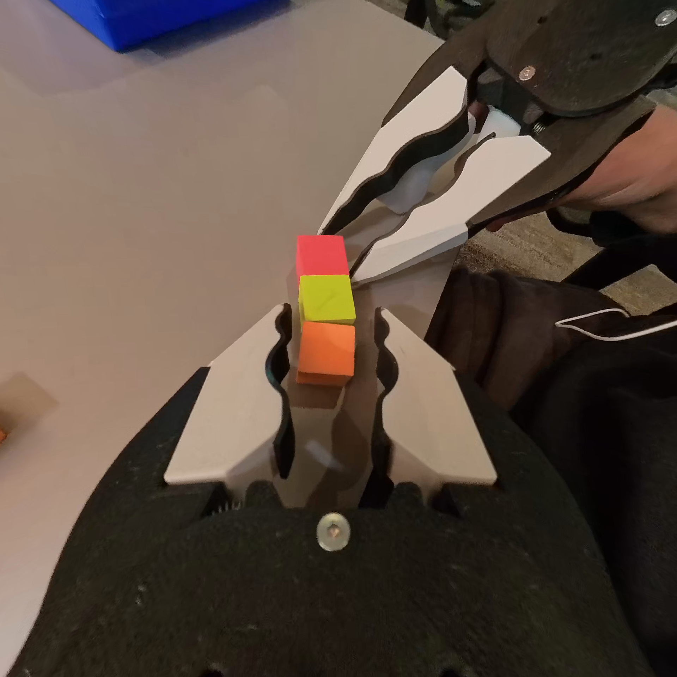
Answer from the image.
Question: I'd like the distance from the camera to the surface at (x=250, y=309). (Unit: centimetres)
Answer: 16.0 cm

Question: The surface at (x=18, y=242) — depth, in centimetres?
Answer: 14.9 cm

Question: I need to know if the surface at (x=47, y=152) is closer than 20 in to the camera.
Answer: yes

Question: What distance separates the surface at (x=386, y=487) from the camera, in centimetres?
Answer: 14.3 cm

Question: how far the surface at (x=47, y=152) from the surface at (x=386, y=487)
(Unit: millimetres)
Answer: 274 mm

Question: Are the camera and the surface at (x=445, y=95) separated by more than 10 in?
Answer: no

